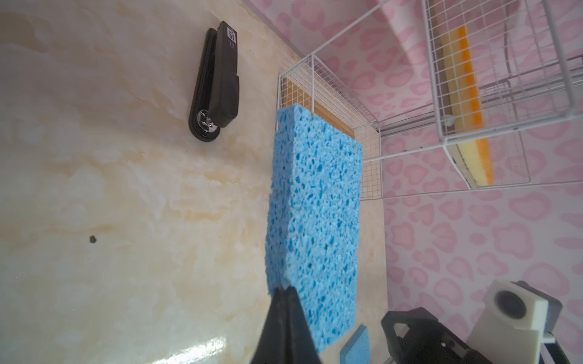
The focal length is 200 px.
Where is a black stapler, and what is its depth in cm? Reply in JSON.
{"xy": [217, 82], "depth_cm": 24.4}
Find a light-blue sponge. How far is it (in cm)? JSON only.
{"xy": [315, 205], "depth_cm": 10.8}
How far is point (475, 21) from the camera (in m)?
0.41
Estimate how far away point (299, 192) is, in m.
0.10
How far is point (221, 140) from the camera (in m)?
0.30
